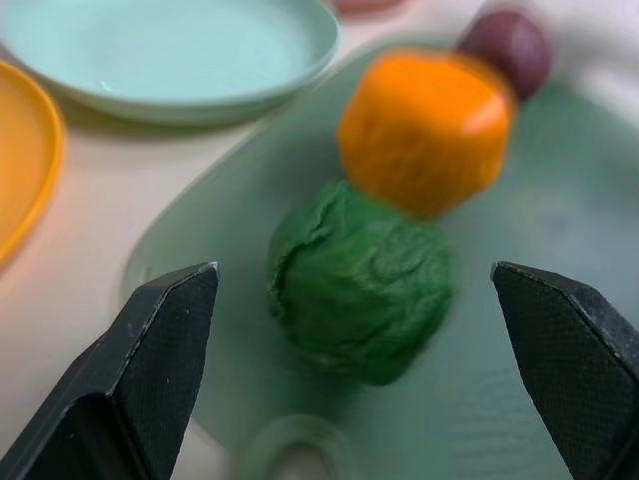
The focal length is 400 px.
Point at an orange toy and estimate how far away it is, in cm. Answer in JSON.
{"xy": [424, 130], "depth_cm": 14.4}
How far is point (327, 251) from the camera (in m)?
0.109
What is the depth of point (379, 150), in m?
0.154
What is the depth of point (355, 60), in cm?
27.9
